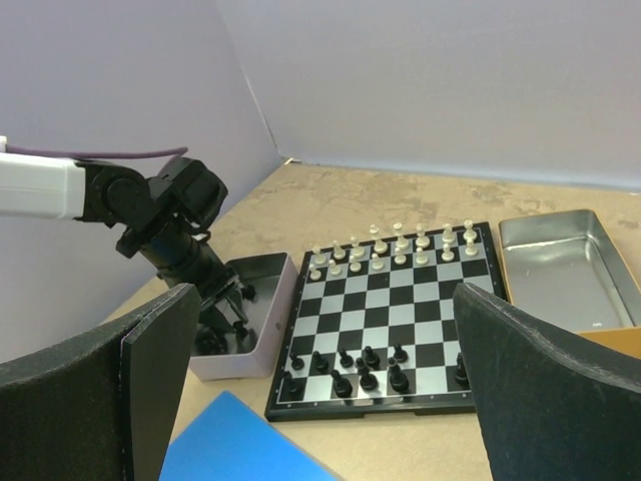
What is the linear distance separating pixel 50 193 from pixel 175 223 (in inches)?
5.13

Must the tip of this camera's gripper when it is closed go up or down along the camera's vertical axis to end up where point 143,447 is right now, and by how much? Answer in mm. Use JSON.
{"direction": "down", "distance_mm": 33}

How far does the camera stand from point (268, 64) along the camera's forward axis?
0.89 m

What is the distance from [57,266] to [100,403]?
74.9 centimetres

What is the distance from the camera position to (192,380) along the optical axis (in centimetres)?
58.4

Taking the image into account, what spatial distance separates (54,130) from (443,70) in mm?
618

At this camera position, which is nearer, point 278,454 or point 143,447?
point 143,447

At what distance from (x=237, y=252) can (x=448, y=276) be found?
0.40m

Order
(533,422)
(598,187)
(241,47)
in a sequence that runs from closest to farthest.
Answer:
(533,422)
(598,187)
(241,47)

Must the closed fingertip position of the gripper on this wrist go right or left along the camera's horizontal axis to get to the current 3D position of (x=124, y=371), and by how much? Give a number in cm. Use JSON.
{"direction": "left", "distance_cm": 4.5}

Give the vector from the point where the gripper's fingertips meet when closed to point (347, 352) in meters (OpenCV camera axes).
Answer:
(0.030, 0.116, 0.368)

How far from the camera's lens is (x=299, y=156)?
1016mm

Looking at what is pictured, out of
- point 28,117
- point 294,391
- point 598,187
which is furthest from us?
point 28,117

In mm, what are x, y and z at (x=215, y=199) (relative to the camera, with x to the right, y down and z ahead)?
(-124, -48, 521)

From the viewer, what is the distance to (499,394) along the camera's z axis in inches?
4.28

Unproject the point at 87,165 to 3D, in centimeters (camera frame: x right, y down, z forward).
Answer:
(-22.1, -7.1, 41.6)

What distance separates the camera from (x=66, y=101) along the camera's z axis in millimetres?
699

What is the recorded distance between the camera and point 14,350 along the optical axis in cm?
69.6

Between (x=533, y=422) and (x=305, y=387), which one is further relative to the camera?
(x=305, y=387)

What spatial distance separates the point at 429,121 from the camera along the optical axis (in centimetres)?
74.5

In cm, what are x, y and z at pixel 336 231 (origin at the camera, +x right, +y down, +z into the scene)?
(2.7, -1.4, 74.5)

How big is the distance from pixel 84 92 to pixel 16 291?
1.101ft

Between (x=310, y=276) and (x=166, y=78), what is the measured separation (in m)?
0.48

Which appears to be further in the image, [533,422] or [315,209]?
[315,209]

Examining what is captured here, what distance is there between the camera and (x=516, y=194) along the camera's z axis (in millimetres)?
664

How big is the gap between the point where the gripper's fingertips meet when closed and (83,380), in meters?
0.08

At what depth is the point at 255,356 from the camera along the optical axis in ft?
1.72
